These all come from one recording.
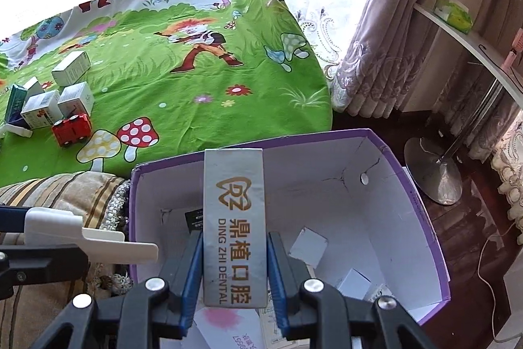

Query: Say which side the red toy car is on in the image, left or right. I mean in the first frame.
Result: left
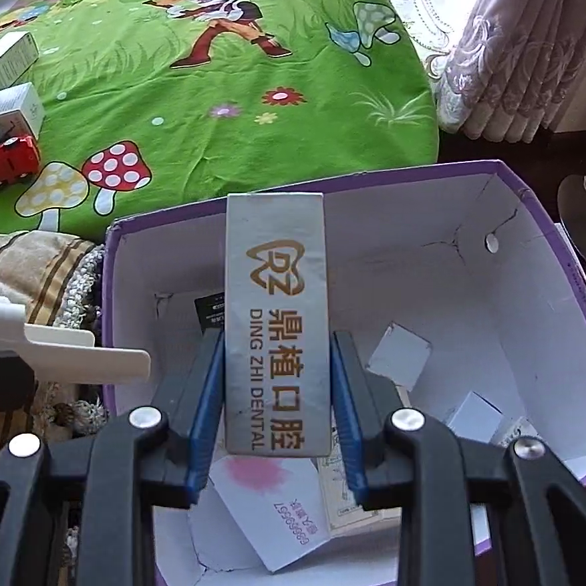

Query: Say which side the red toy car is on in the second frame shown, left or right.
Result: left
